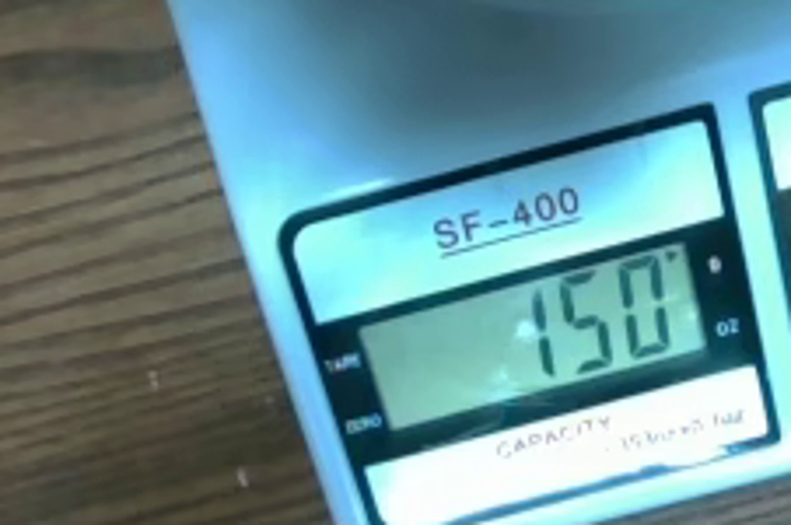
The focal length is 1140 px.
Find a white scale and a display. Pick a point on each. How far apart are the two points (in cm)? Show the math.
White scale: pixel (687, 243), depth ≈ 17.6 cm
Display: pixel (593, 320), depth ≈ 17.9 cm
Offset in the image plane ≈ 1.9 cm
Depth offset = 17.9 - 17.6 = 0.3 cm
Straight-line distance = √(offset in the image plane² + depth offset²) = √(1.9² + 0.3²) = 1.9 cm
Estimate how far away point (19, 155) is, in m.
0.19
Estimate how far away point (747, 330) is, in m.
0.18
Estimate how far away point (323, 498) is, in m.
0.20
